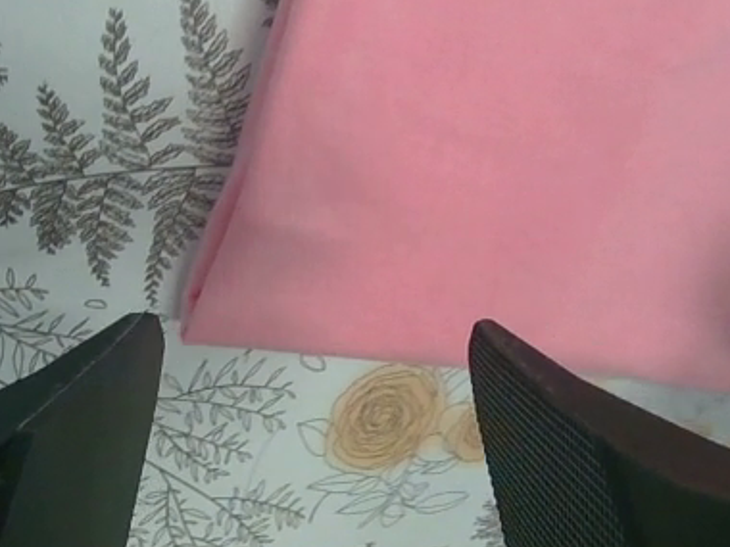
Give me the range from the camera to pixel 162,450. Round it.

About 20 centimetres from the camera.

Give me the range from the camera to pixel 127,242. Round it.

About 17 centimetres from the camera.

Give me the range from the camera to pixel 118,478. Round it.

About 12 centimetres from the camera.

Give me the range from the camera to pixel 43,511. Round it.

About 9 centimetres from the camera.

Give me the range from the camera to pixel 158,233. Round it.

About 17 centimetres from the camera.

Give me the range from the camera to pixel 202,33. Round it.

About 16 centimetres from the camera.

